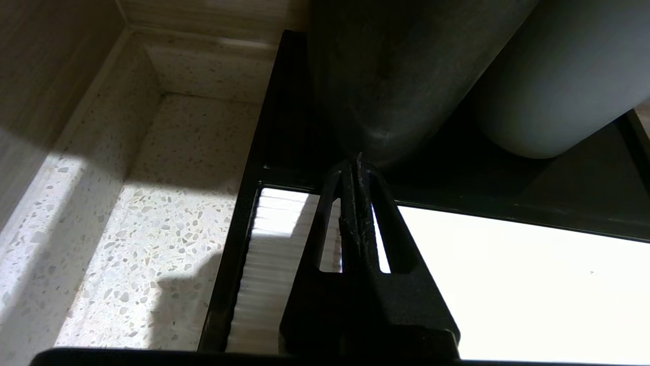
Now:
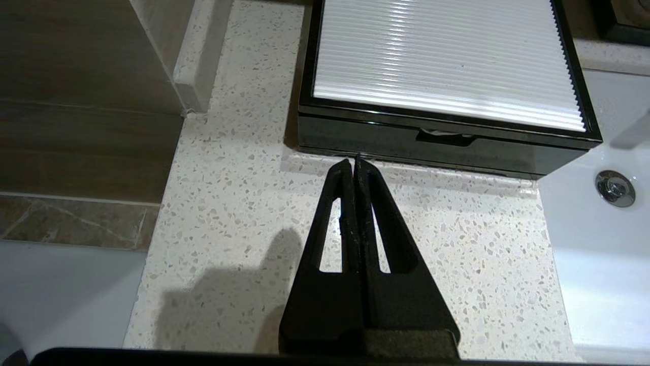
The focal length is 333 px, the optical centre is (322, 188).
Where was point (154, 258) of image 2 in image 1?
out of view
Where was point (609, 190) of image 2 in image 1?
out of view
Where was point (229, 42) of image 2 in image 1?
[92, 284]
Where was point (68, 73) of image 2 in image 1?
out of view
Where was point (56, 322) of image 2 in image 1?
out of view
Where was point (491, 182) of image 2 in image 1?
out of view
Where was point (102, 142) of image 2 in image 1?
out of view
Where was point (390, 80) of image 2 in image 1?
out of view
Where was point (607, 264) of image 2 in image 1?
out of view
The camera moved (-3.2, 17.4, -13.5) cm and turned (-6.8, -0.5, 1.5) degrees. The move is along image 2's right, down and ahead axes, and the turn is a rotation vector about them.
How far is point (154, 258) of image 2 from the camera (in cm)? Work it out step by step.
Match in image 1: out of view, so can't triangulate
Estimated depth ≈ 23.7 cm
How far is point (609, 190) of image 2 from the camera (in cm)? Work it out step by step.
Match in image 1: out of view, so can't triangulate
Estimated depth ≈ 45.5 cm
